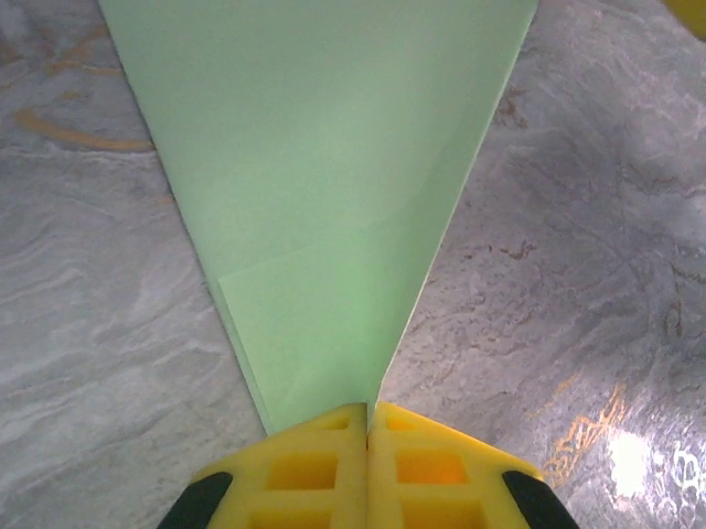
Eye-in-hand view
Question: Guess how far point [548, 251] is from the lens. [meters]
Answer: 0.148 meters.

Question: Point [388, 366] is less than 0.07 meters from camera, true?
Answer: No.

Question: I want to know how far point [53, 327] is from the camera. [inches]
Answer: 3.2 inches.

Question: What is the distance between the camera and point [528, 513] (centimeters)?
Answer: 5.4 centimeters.

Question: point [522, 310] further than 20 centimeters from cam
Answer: No.

